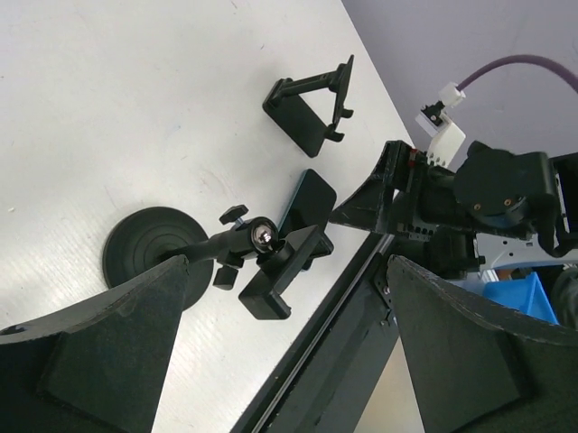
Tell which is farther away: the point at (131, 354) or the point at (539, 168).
the point at (539, 168)
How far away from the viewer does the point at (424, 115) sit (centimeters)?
Roughly 40.6 centimeters.
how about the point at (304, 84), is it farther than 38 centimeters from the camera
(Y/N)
Y.
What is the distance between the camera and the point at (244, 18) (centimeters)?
50.8 centimeters or so.
